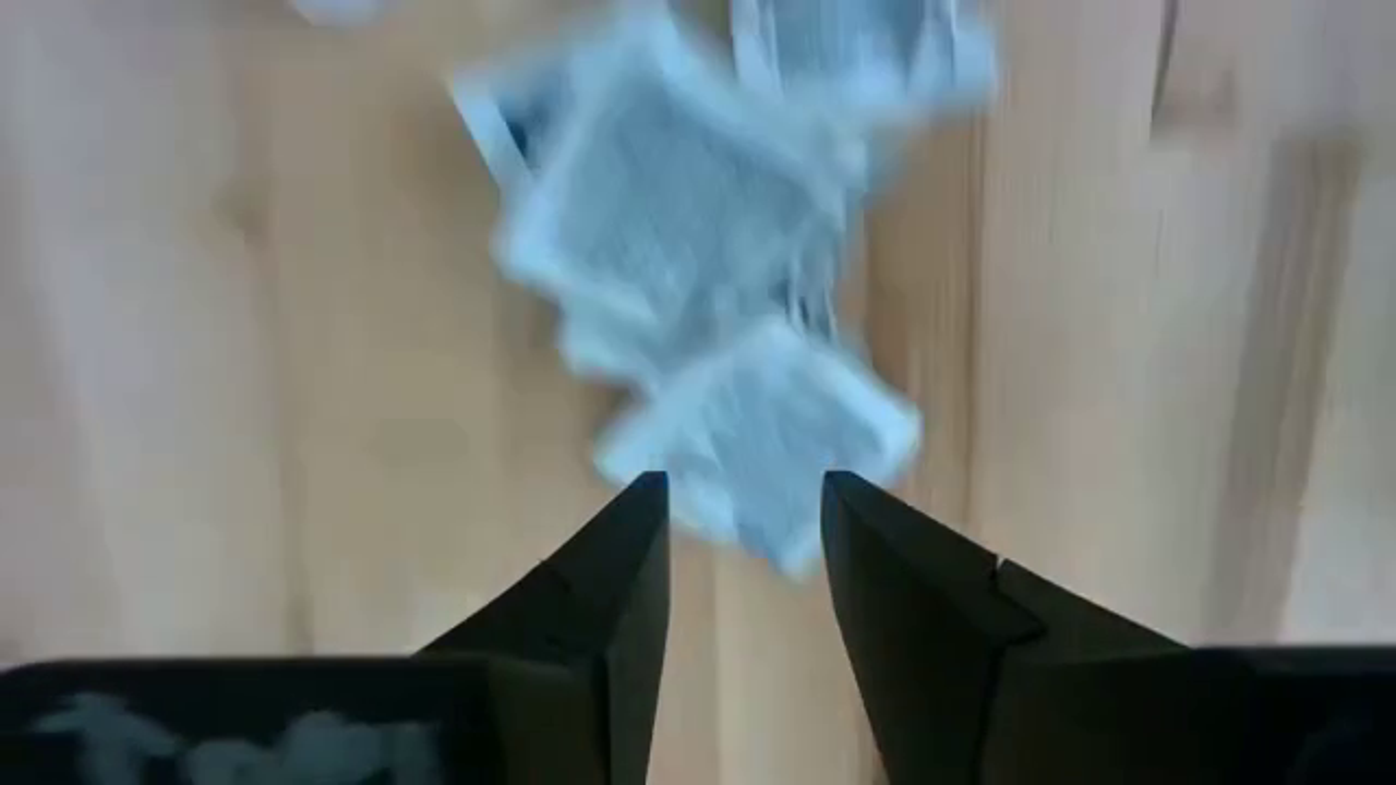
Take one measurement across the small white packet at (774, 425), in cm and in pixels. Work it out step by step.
Real size ≈ 4.9 cm
Endpoints: (692, 527), (836, 350)
Apparent size = √((836 − 692)² + (527 − 350)²) = 228 px
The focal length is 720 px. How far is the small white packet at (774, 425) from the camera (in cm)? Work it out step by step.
Depth = focal length × real size ÷ apparent size = 720 × 4.9 ÷ 228 = 15.5 cm
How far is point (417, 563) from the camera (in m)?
0.157
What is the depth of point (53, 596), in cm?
15.7
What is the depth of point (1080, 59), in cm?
13.6
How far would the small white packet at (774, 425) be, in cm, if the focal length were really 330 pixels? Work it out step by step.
Depth = focal length × real size ÷ apparent size = 330 × 4.9 ÷ 228 = 7.1 cm
